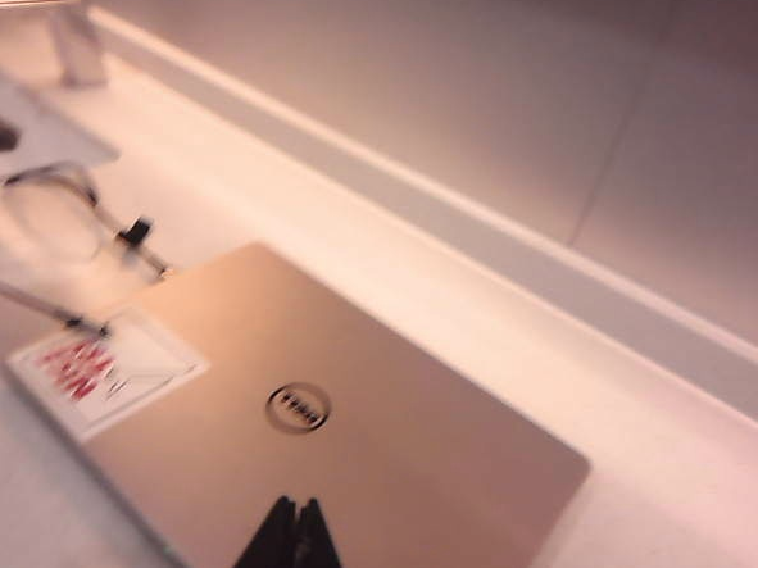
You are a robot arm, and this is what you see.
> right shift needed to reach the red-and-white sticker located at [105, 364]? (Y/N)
N
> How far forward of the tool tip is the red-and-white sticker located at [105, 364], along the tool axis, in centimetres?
23.8 centimetres
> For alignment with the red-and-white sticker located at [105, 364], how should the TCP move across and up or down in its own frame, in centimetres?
15.9 centimetres to the left and 15.6 centimetres down
